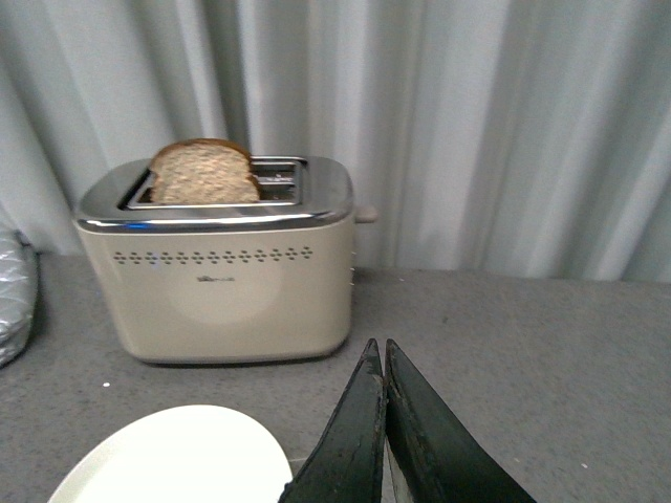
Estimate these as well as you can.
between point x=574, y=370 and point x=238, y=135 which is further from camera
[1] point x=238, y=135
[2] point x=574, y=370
1
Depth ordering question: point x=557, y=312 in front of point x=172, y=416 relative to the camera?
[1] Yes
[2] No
2
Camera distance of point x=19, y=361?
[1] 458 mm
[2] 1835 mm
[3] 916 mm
1
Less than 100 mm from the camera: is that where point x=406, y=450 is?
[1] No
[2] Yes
2
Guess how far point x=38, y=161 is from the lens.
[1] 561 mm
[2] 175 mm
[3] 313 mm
1
